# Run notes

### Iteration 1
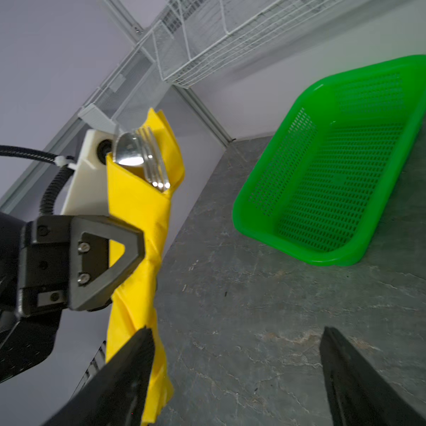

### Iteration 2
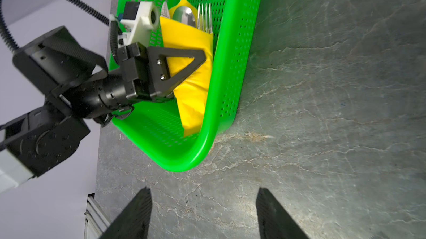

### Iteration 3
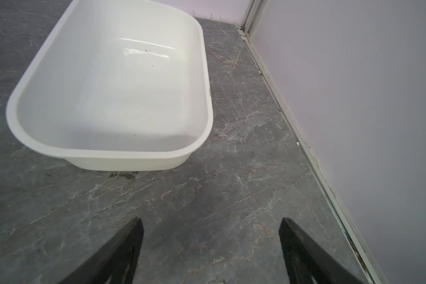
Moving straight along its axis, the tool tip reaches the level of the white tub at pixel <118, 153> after 4 cm.
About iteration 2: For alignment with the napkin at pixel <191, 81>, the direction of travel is left.
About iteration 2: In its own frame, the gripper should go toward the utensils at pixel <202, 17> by 0 cm to the right and 6 cm up.
